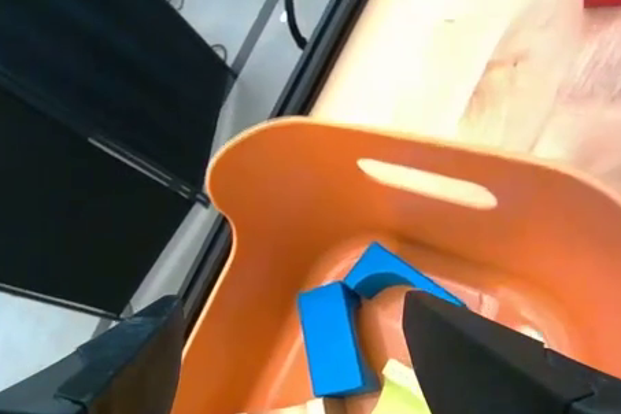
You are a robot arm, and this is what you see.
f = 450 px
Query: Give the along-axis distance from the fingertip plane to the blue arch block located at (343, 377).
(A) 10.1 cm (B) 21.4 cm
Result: (A)
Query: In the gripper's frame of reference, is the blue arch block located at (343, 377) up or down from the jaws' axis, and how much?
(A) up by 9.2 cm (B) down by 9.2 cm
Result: (B)
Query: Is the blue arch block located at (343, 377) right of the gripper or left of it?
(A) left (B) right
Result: (B)
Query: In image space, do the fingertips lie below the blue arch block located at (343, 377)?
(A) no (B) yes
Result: (A)
